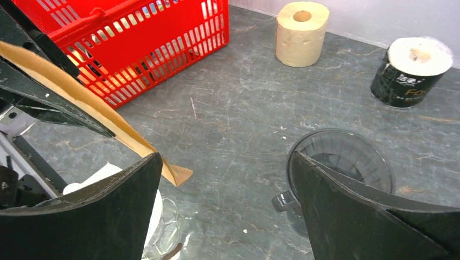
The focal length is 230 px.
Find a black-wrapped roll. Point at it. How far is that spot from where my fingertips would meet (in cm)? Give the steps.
Where the fingertips would meet: pixel (225, 158), depth: about 14.9 cm
Black-wrapped roll: pixel (417, 62), depth: about 41.6 cm
Forward = object depth - fingertip depth = 41.6 - 14.9 = 26.7 cm
Right of the fingertips: about 34.1 cm
Down from the fingertips: about -14.0 cm
Total distance = sqrt(forward^2 + right^2 + down^2) = sqrt(26.7^2 + 34.1^2 + (-14.0)^2) = 45.5 cm
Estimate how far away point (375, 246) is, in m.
0.07
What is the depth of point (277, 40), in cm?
56.9
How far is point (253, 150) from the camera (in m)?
0.49
